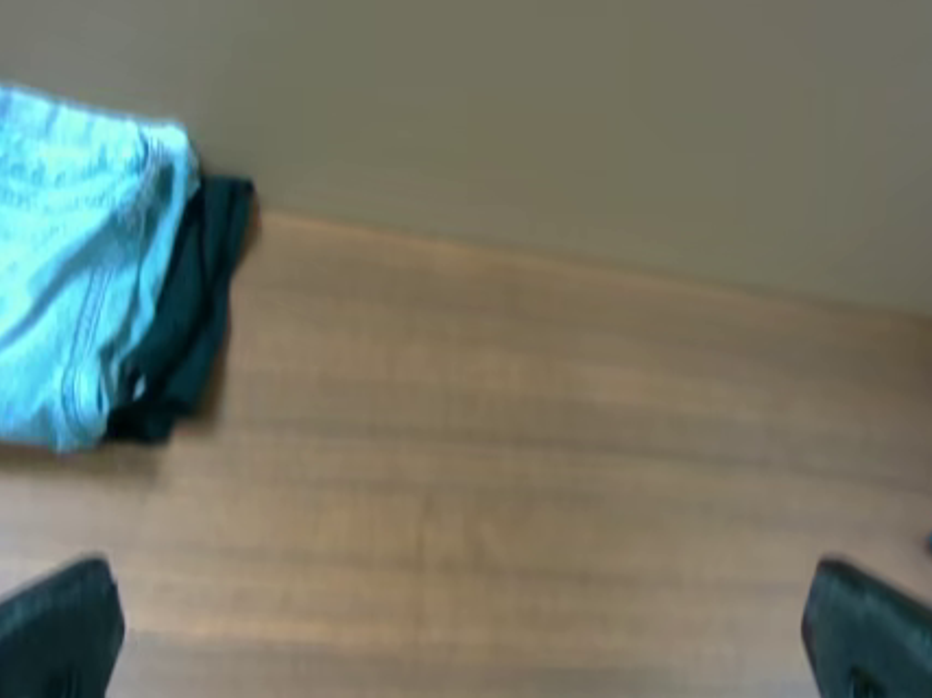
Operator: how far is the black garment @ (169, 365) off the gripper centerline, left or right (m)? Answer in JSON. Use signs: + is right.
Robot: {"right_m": -0.186}
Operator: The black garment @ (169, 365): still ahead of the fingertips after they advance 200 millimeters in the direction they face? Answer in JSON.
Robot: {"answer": true}
